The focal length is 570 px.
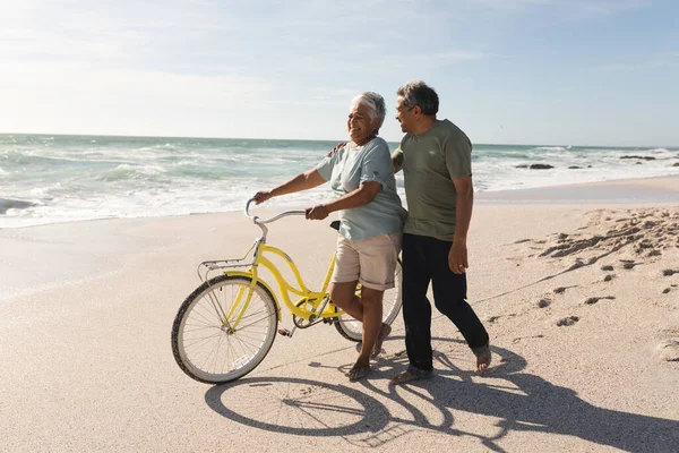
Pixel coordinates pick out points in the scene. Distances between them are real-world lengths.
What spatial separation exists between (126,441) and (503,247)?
17.4 feet

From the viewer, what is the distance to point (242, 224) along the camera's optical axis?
9469 millimetres

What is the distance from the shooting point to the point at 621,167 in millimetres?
33406

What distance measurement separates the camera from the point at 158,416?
3172 mm

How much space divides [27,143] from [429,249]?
57725mm

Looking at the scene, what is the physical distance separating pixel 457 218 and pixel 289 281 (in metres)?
3.17

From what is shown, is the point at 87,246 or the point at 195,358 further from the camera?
the point at 87,246

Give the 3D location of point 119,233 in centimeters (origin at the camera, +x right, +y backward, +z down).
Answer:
(-325, -845, 11)

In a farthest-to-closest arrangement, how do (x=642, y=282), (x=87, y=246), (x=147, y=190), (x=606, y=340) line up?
(x=147, y=190) > (x=87, y=246) > (x=642, y=282) > (x=606, y=340)

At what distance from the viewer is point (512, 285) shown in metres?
5.53

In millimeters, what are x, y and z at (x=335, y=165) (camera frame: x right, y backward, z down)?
(-25, -3639, -385)

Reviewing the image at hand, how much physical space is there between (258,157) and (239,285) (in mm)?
34038

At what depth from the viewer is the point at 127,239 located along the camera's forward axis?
8.01 m

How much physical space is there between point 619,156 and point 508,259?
49928 millimetres

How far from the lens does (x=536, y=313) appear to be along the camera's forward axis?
471cm

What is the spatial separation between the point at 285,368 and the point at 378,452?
1201mm

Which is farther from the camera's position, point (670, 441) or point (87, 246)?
point (87, 246)

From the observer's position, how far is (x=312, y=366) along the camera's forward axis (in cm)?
390

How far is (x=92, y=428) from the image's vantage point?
3033 mm

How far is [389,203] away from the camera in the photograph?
3.51m

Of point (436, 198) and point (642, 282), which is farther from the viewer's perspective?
point (642, 282)

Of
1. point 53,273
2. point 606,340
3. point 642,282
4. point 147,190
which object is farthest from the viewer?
point 147,190

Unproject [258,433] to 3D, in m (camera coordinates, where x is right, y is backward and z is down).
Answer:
(-0.43, -3.03, 1.09)
